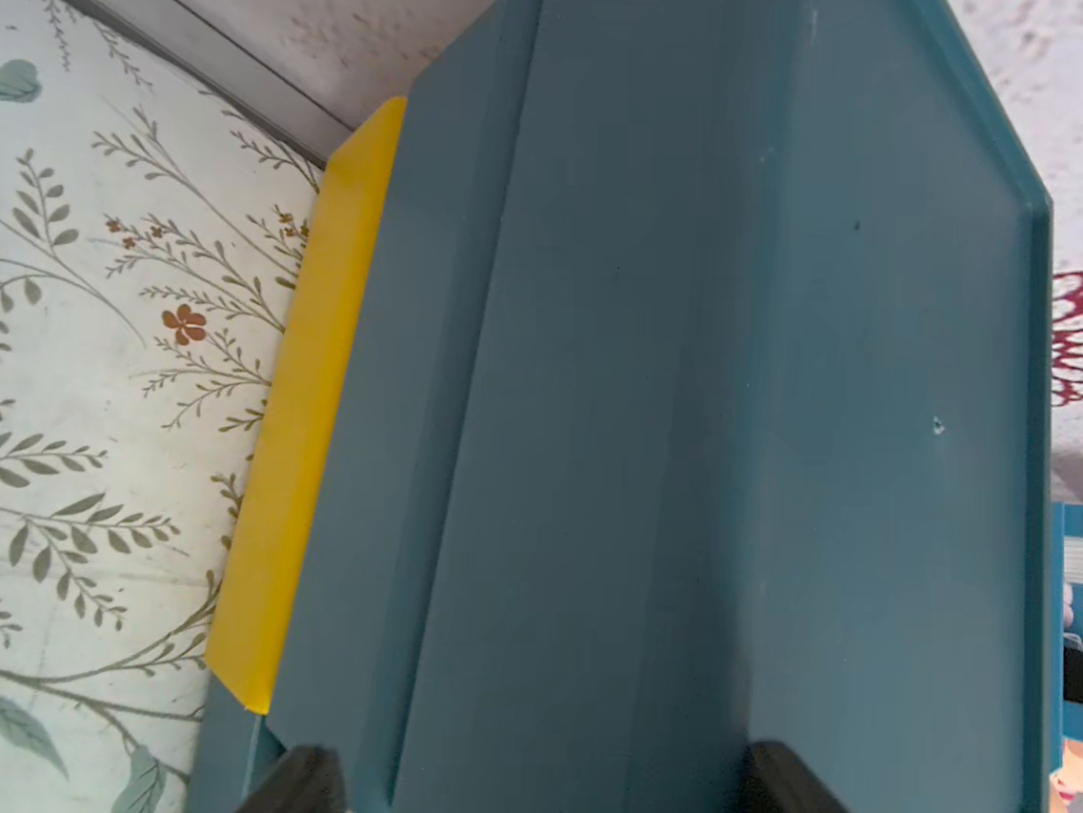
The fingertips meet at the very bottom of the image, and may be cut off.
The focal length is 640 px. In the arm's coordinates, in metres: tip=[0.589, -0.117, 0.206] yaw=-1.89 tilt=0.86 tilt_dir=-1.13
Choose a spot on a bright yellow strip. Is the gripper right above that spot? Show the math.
Bright yellow strip: pixel (245, 653)
Where the gripper would land: (548, 774)
Error right in the picture: about -0.005 m
Error up in the picture: about -0.011 m (as if seen from straight overhead; perspective puts the point's pixel above the landing spot)
Picture right, in the arm's axes = (cos(yaw), sin(yaw)) = (cos(-1.89), sin(-1.89)) = (-0.314, -0.949)
Picture up, in the arm's axes = (-sin(yaw), cos(yaw)) = (0.949, -0.314)
Move = error right * picture right + error up * picture up = -0.005 * (-0.314, -0.949) + (-0.011) * (0.949, -0.314) = (-0.009, 0.008) m
Target = tip + move = (0.589, -0.117) + (-0.009, 0.008) = (0.580, -0.109) m
Length of the move = sqrt((-0.009)^2 + 0.008^2) = 0.012 m
Lined up (within 0.02 m)? 0.012 < 0.02, so yes
